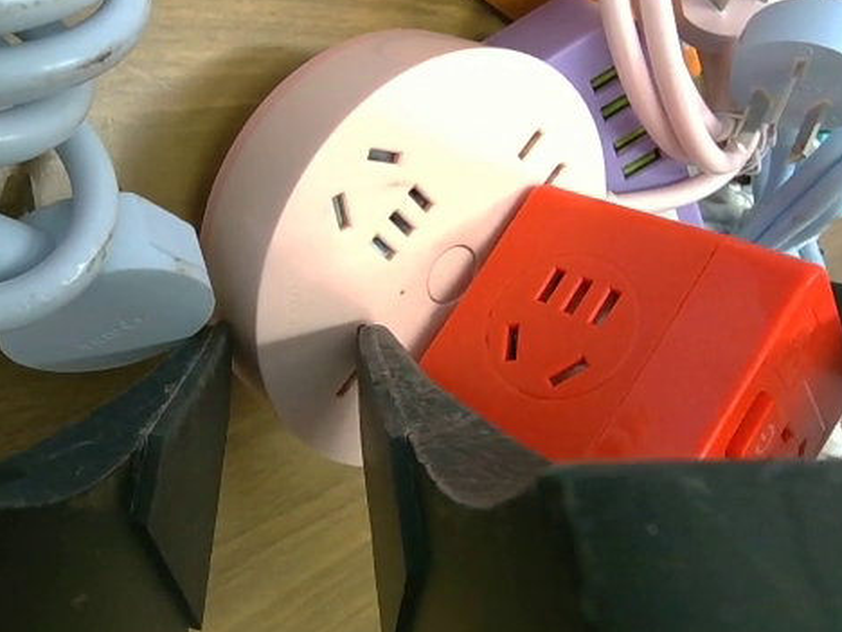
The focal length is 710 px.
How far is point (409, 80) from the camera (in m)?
0.134
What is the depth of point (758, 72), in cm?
18.6
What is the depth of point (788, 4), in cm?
18.3
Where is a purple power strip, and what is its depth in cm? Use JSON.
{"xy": [560, 33], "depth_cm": 18.6}
